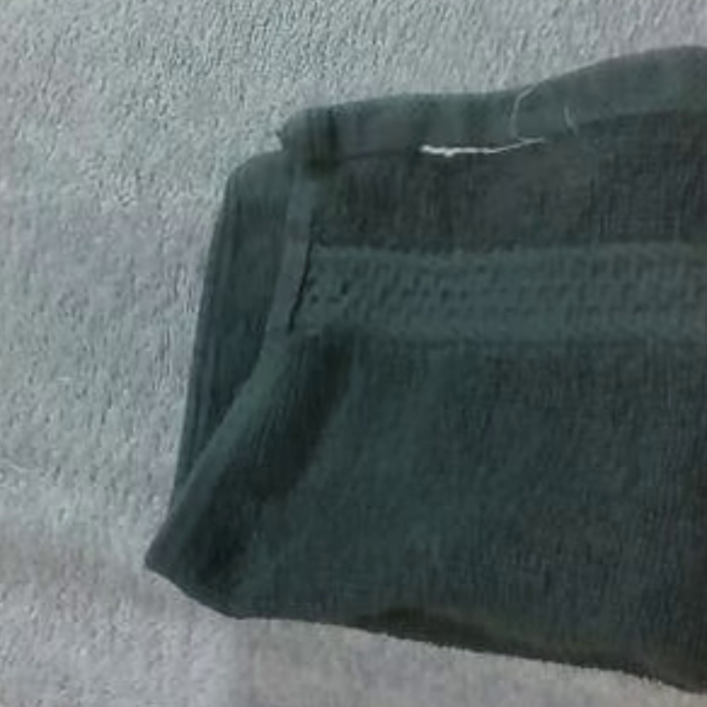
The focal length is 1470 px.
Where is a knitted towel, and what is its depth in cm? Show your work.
Pixel: (475, 417)
Opposite edges: (437, 640), (526, 87)
Apparent size = sqrt((526 - 437)^2 + (640 - 87)^2) = 560 px
True size ≈ 13.8 cm
Depth = focal length * true size / apparent size = 1470 * 13.8 / 560 = 36.2 cm
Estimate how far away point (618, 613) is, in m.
0.33
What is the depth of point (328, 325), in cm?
37.7
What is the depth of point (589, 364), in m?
0.34
